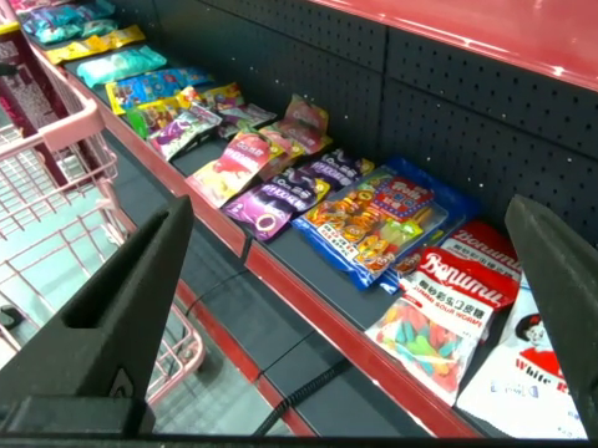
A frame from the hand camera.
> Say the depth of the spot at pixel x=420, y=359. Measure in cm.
47.5 cm
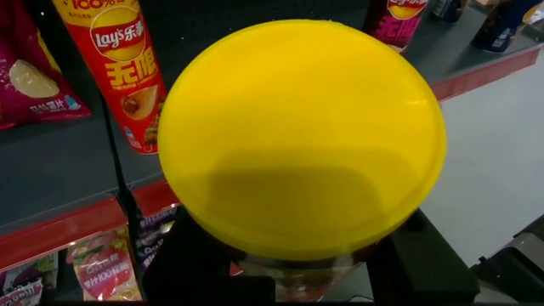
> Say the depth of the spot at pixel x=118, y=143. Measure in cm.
36.6 cm
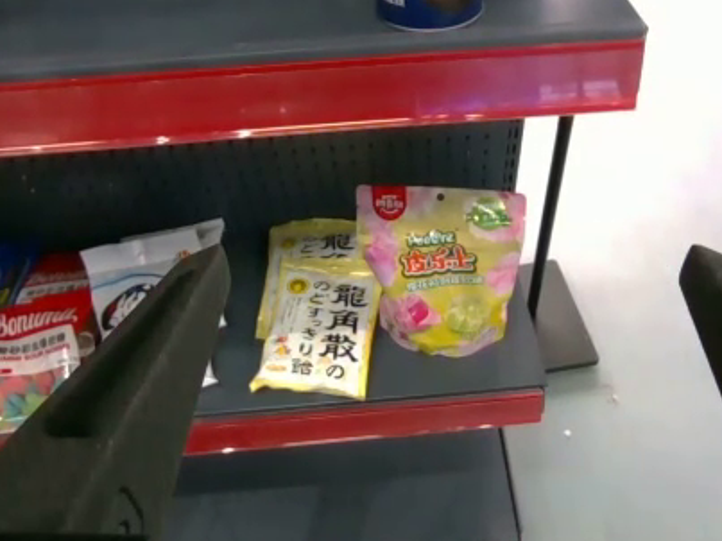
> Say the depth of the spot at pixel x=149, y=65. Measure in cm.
34.6 cm
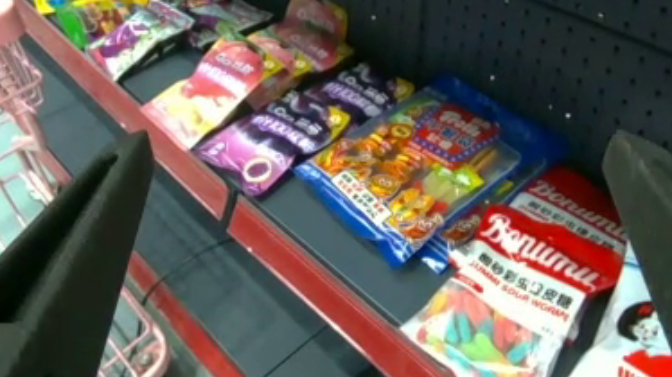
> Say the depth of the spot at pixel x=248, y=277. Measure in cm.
104.3 cm
